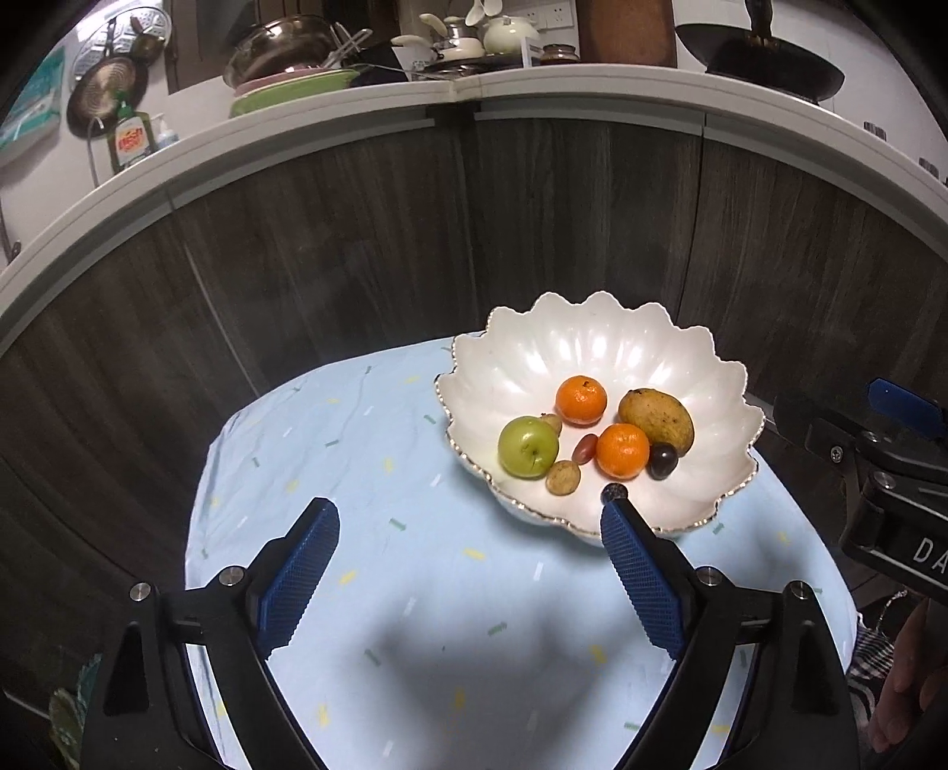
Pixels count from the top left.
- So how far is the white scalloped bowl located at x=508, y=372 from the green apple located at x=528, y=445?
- The white scalloped bowl located at x=508, y=372 and the green apple located at x=528, y=445 are 11.9cm apart.
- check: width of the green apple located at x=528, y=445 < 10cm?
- yes
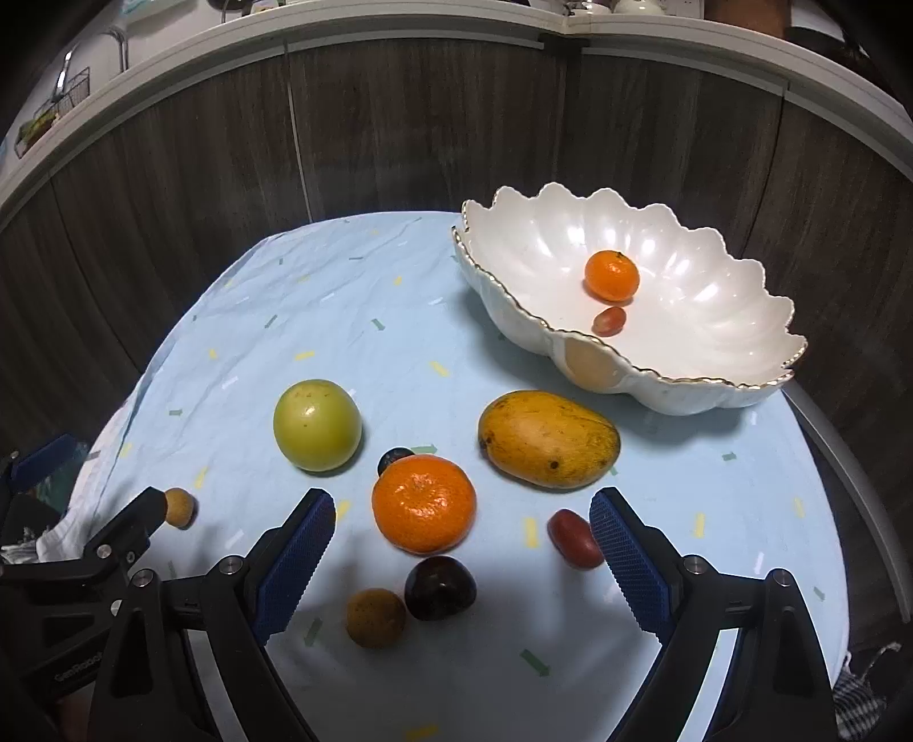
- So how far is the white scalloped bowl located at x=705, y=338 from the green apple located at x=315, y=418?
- The white scalloped bowl located at x=705, y=338 and the green apple located at x=315, y=418 are 29.6cm apart.
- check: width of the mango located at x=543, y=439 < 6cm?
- yes
